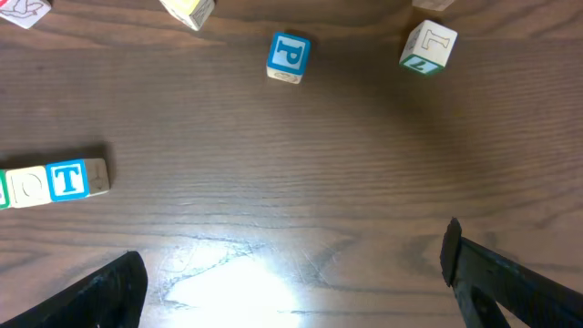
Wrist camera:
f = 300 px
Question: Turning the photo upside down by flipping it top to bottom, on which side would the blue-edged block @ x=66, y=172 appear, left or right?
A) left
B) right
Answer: A

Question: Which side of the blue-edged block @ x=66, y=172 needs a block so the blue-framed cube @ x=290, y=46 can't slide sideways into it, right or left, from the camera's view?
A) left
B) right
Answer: B

